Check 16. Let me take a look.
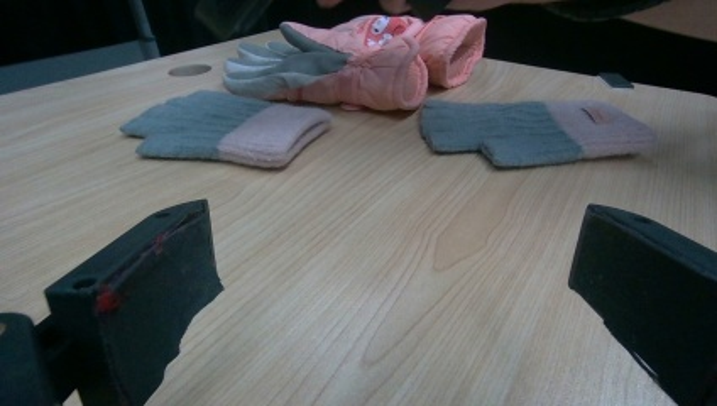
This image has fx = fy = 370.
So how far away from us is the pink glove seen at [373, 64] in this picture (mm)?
Maybe 304 mm.
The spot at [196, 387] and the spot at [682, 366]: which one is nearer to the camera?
The spot at [682, 366].
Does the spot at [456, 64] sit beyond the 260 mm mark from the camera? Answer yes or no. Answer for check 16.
yes
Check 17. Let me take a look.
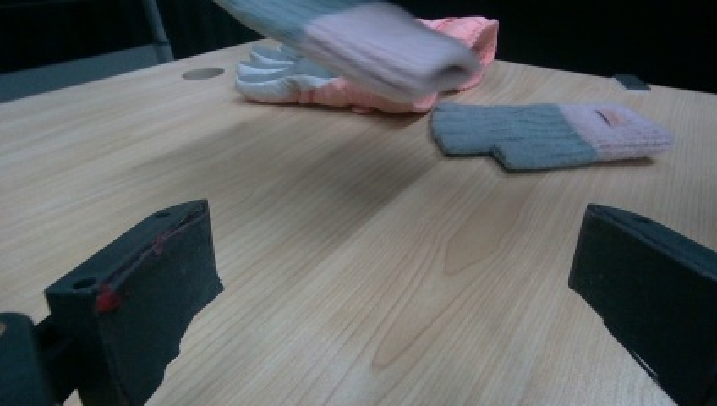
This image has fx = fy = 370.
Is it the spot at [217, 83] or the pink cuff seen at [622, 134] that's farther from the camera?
My answer is the spot at [217, 83].
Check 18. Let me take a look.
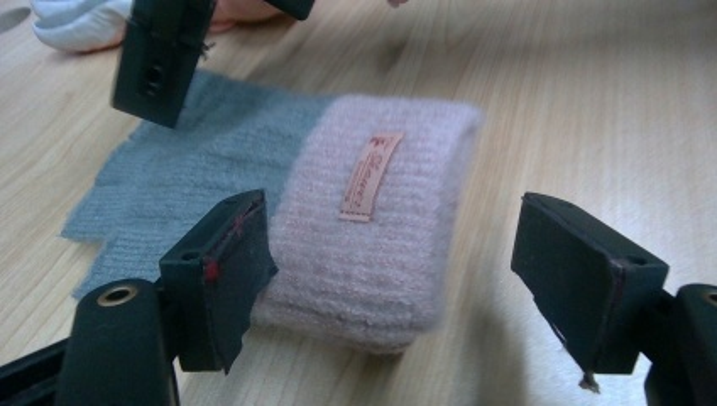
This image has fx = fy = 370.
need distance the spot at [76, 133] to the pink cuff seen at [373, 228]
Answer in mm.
Somewhere around 192 mm.
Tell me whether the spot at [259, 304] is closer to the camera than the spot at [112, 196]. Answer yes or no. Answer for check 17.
yes
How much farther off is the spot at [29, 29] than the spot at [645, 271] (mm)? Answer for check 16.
1143 mm.
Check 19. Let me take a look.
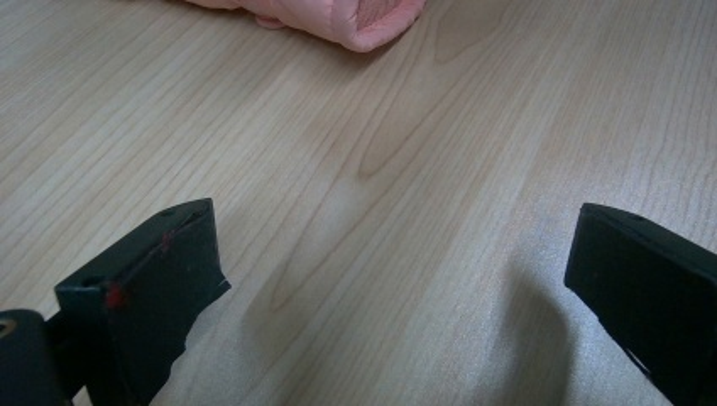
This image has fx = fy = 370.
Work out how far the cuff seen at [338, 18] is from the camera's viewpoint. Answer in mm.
124 mm.
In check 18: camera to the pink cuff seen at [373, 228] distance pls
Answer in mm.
The camera is 113 mm from the pink cuff seen at [373, 228].
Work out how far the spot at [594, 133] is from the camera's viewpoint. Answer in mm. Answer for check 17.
Roughly 261 mm.
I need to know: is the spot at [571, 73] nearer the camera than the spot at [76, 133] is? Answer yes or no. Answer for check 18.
yes
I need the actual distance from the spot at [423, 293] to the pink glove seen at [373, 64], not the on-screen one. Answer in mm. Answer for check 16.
I'd say 210 mm.
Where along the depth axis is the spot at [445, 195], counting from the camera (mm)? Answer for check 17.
It's about 225 mm away.
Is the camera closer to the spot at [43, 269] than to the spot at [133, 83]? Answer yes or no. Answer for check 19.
yes
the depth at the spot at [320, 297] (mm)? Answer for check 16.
161 mm from the camera.
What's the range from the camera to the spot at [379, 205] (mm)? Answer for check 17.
About 218 mm.
